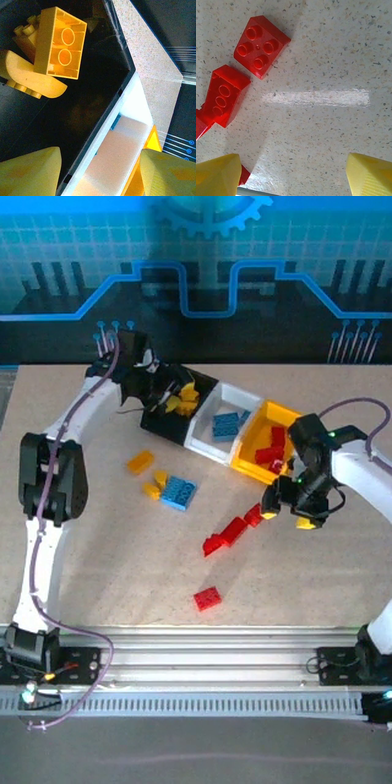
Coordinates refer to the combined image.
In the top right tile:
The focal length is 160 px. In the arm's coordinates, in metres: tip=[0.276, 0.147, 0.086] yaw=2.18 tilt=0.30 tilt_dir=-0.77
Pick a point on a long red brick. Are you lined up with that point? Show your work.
Long red brick: pixel (219, 101)
Going straight down, the gripper lands at: (315, 99)
Error right in the image ≈ -0.096 m
Error up in the image ≈ -0.006 m
Image right, in the arm's axes = (cos(yaw), sin(yaw)) = (cos(2.18), sin(2.18)) = (-0.572, 0.820)
Image up, in the arm's axes = (-sin(yaw), cos(yaw)) = (-0.820, -0.572)
Move = error right × image right + error up × image up = -0.096 × (-0.572, 0.820) + (-0.006) × (-0.820, -0.572) = (0.060, -0.075) m
Goal = tip + move = (0.276, 0.147) + (0.060, -0.075) = (0.336, 0.072) m
Length of the move = √(0.060² + (-0.075)²) = 0.096 m
Lined up (within 0.02 m)? 0.096 ≥ 0.02, so no
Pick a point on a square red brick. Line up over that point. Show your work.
Square red brick: pixel (261, 46)
Going straight down, the gripper lands at: (315, 99)
Error right in the image ≈ -0.041 m
Error up in the image ≈ 0.051 m
Image right, in the arm's axes = (cos(yaw), sin(yaw)) = (cos(2.18), sin(2.18)) = (-0.572, 0.820)
Image up, in the arm's axes = (-sin(yaw), cos(yaw)) = (-0.820, -0.572)
Move = error right × image right + error up × image up = -0.041 × (-0.572, 0.820) + 0.051 × (-0.820, -0.572) = (-0.018, -0.063) m
Goal = tip + move = (0.276, 0.147) + (-0.018, -0.063) = (0.258, 0.084) m
Length of the move = √((-0.018)² + (-0.063)²) = 0.066 m
Lined up already (within 0.02 m)? 0.066 ≥ 0.02, so no
